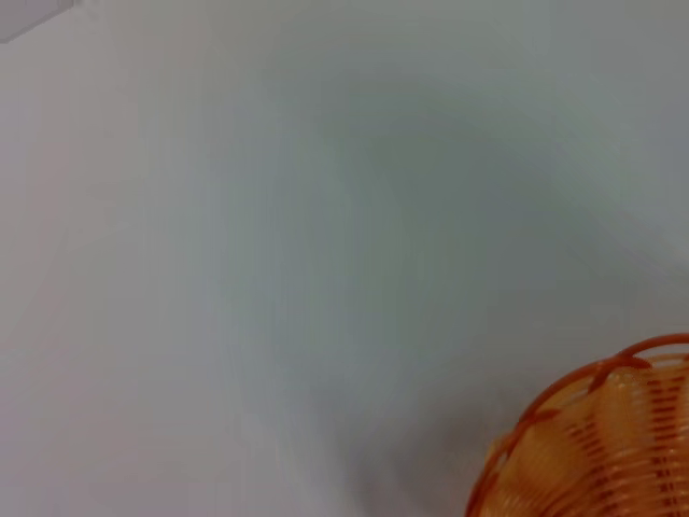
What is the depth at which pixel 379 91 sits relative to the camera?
0.930 feet

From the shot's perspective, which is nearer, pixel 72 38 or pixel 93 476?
pixel 93 476

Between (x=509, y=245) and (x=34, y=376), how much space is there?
179 mm

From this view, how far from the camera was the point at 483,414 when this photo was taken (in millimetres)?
230

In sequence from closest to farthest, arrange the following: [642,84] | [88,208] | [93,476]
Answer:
[93,476]
[88,208]
[642,84]

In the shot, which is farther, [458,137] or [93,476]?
[458,137]

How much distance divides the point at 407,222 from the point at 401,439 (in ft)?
0.275

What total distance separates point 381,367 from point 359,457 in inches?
1.25

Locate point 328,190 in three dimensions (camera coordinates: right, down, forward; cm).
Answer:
(-0.3, -2.9, 26.1)

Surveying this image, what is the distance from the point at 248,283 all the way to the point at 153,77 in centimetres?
10.2

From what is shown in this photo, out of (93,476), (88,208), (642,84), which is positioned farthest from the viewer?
(642,84)

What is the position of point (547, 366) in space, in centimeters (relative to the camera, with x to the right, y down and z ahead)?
(7.6, 3.8, 23.9)

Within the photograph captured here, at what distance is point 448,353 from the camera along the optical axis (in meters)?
0.238

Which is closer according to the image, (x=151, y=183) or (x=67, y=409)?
(x=67, y=409)

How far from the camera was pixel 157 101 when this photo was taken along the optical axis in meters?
0.272

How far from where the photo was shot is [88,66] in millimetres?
276

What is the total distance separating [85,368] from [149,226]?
57mm

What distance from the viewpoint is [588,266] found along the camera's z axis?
10.12 inches

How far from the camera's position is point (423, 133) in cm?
27.6

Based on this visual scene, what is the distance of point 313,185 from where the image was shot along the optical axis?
0.262 metres

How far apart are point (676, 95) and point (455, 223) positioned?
12.5 centimetres

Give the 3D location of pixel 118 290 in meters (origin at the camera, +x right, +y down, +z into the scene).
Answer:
(-0.079, 0.010, 0.237)

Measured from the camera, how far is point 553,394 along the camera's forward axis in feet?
0.743
